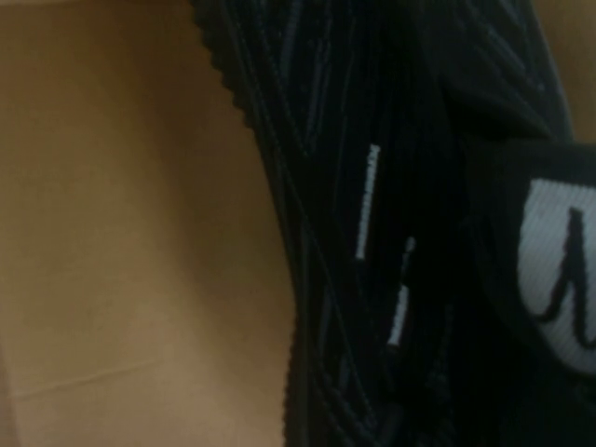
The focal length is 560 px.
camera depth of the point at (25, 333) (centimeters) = 22
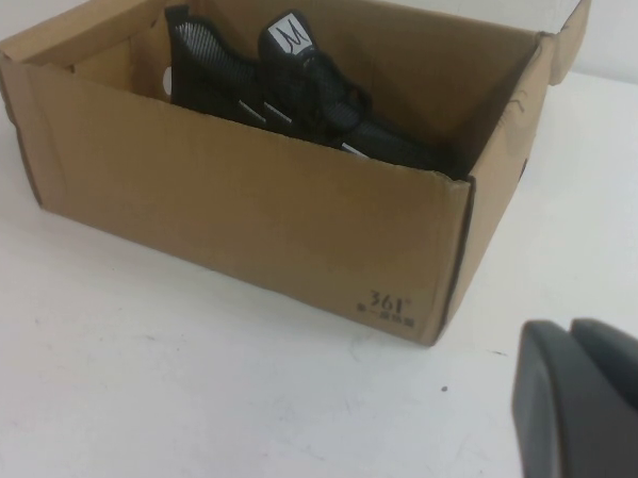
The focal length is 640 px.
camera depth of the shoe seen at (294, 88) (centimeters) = 48
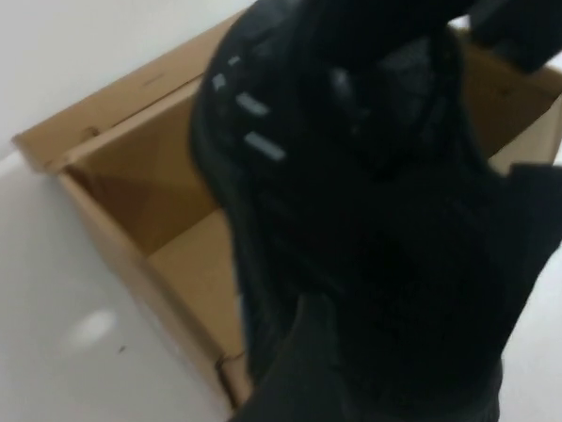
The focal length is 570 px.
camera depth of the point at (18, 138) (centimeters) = 57
